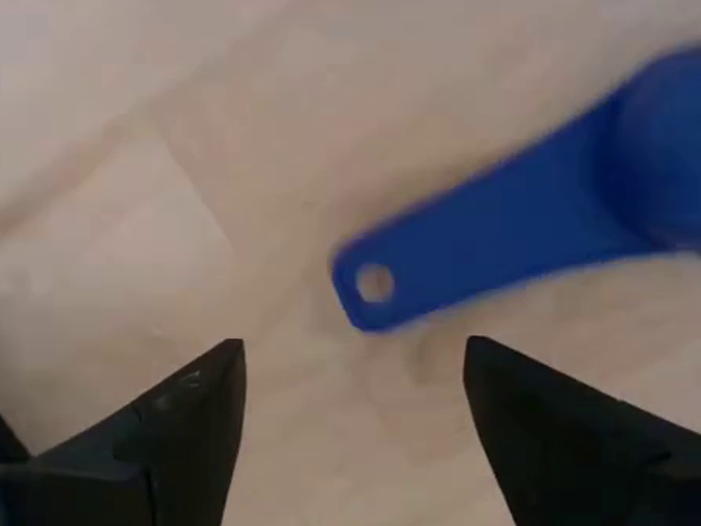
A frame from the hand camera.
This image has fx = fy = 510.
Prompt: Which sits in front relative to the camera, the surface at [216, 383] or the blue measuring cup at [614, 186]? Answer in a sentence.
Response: The surface at [216, 383] is closer.

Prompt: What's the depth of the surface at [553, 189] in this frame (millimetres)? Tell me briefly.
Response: 139 mm from the camera.

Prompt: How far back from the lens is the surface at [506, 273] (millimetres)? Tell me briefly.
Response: Close to 145 mm.

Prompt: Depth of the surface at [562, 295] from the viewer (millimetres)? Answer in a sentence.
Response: It's roughly 152 mm from the lens.

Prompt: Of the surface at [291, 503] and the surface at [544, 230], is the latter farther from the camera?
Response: no

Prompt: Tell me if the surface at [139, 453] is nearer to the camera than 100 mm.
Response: yes

